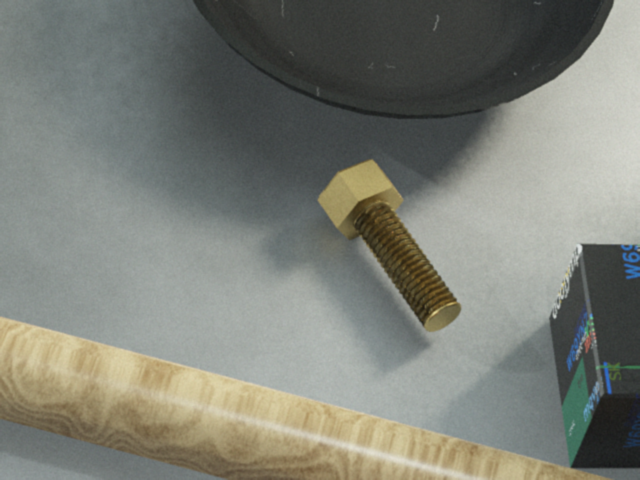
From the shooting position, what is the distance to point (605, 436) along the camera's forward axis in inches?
23.57

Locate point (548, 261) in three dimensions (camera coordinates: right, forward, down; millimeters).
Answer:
(63, 650, 6)

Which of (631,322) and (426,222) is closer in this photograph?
(631,322)

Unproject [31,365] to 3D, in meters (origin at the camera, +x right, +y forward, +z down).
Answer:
(-0.072, 0.581, 0.031)

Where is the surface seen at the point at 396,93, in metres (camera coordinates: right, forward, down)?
(0.022, 0.670, -0.042)

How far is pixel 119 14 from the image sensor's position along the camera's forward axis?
0.68 meters

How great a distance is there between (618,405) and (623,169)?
106 mm

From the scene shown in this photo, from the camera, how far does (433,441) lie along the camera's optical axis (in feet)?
1.91

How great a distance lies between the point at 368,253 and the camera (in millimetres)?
644

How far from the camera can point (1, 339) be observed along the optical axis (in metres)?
0.58

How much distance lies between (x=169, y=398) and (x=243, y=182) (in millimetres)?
93

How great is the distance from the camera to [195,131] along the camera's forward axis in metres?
0.66

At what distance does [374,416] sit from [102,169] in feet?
0.37

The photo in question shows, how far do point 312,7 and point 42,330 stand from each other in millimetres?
150

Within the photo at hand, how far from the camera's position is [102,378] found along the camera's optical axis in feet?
1.91

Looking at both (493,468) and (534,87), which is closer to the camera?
(493,468)

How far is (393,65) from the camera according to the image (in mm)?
678

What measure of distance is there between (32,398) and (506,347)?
0.13m

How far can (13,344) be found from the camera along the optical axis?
58.3 centimetres

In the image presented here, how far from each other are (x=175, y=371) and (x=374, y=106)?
0.10m
